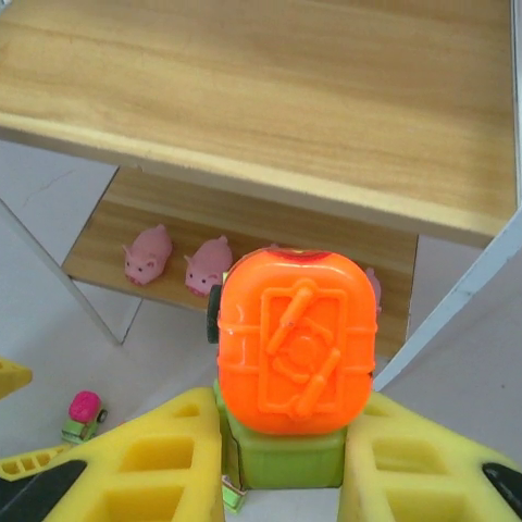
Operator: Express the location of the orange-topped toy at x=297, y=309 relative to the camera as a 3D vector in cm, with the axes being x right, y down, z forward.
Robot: [0.3, 0.7, 6.3]
